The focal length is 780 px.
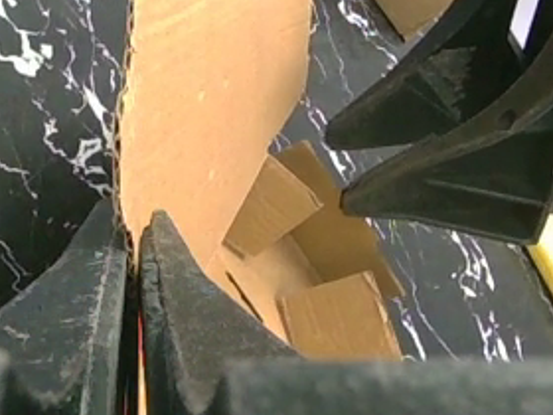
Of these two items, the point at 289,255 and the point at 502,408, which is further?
the point at 289,255

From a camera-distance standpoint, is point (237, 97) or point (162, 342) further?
point (237, 97)

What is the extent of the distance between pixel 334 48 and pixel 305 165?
0.180 metres

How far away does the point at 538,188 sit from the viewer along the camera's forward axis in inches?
12.80

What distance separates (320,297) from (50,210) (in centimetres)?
12.6

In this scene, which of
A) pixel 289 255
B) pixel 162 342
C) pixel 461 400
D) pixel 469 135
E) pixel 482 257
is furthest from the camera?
pixel 482 257

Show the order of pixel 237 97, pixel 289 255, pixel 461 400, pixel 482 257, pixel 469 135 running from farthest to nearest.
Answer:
pixel 482 257 > pixel 289 255 > pixel 469 135 > pixel 237 97 > pixel 461 400

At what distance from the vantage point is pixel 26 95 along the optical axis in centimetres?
30.7

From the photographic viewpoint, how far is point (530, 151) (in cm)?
31.4

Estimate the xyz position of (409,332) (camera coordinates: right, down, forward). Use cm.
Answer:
(7.2, 6.8, 45.8)

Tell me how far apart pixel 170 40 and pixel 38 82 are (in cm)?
19.5

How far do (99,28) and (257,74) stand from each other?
15.4 centimetres

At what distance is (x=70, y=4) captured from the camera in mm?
343

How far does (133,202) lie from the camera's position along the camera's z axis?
0.413ft

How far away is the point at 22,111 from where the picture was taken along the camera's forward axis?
0.303 m

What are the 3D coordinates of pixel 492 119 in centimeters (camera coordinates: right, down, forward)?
(8.0, -3.4, 30.5)

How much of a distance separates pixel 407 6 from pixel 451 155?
0.283 metres

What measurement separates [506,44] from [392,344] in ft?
0.440

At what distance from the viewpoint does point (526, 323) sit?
56.7cm

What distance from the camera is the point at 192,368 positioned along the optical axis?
0.075 metres

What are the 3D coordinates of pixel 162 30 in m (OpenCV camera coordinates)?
(-0.020, -0.031, 0.133)

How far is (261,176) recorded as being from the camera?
327 millimetres

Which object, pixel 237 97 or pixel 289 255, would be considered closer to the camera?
pixel 237 97
